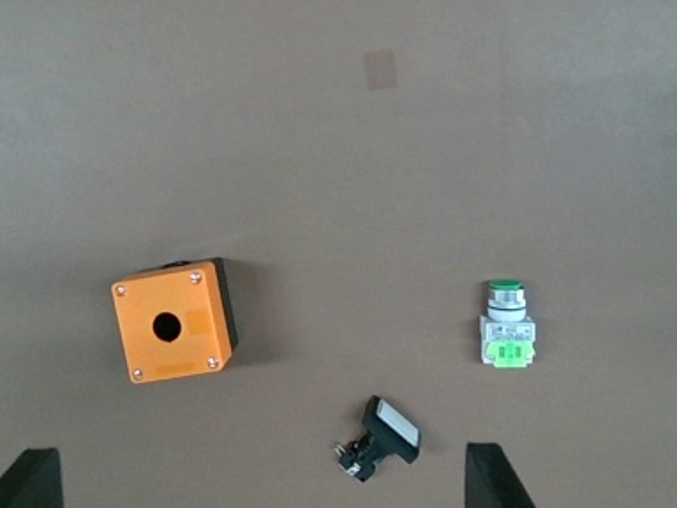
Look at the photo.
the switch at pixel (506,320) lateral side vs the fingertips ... Right.
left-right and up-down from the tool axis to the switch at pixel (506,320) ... Right 0.159 m, then down 0.057 m.
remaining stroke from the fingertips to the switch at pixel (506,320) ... 0.350 m.
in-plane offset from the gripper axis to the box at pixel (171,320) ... Left 0.094 m, then down 0.056 m.
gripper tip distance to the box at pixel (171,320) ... 0.361 m.
